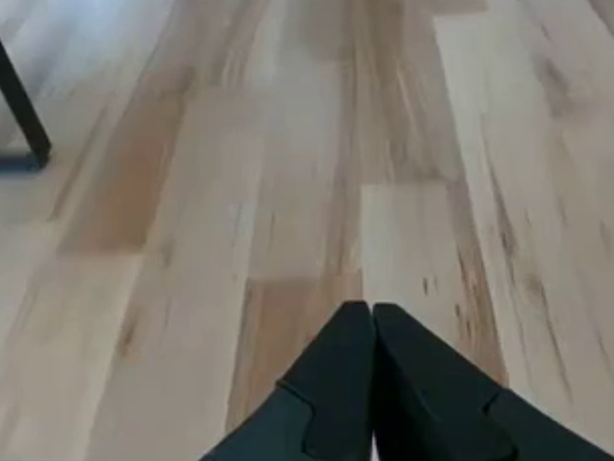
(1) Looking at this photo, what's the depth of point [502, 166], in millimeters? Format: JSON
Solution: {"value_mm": 274}
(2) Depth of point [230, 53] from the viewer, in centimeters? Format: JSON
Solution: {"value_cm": 37.3}
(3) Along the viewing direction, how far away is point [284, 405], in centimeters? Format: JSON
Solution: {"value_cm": 6.9}
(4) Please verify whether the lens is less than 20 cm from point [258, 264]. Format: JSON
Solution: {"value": false}
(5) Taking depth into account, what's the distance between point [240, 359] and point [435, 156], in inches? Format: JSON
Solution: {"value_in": 5.0}
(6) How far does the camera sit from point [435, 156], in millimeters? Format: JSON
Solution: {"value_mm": 285}
